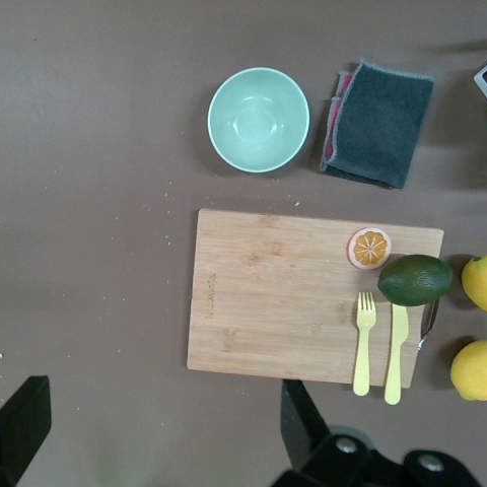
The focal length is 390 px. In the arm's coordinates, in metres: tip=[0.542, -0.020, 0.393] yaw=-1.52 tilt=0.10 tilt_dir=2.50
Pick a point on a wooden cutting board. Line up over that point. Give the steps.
Wooden cutting board: pixel (277, 284)
Where the gripper would land: (201, 236)
Offset right in the picture ≈ 0.105 m
Offset up in the picture ≈ -0.068 m
Picture right, in the arm's axes = (cos(yaw), sin(yaw)) = (cos(-1.52), sin(-1.52)) = (0.051, -0.999)
Picture up, in the arm's axes = (-sin(yaw), cos(yaw)) = (0.999, 0.051)
Move = offset right × picture right + offset up × picture up = 0.105 × (0.051, -0.999) + (-0.068) × (0.999, 0.051) = (-0.063, -0.108) m
Goal = tip + move = (0.542, -0.020) + (-0.063, -0.108) = (0.479, -0.128) m
Length of the move = √((-0.063)² + (-0.108)²) = 0.125 m
Lined up to begin with (within 0.02 m)? 0.125 ≥ 0.02, so no
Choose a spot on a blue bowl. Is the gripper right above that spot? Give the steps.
Blue bowl: pixel (259, 114)
Where the gripper would land: (201, 236)
Offset right in the picture ≈ 0.074 m
Offset up in the picture ≈ 0.158 m
Picture right, in the arm's axes = (cos(yaw), sin(yaw)) = (cos(-1.52), sin(-1.52)) = (0.051, -0.999)
Picture up, in the arm's axes = (-sin(yaw), cos(yaw)) = (0.999, 0.051)
Move = offset right × picture right + offset up × picture up = 0.074 × (0.051, -0.999) + 0.158 × (0.999, 0.051) = (0.162, -0.066) m
Goal = tip + move = (0.542, -0.020) + (0.162, -0.066) = (0.704, -0.086) m
Length of the move = √(0.162² + (-0.066)²) = 0.175 m
Lined up (within 0.02 m)? 0.175 ≥ 0.02, so no
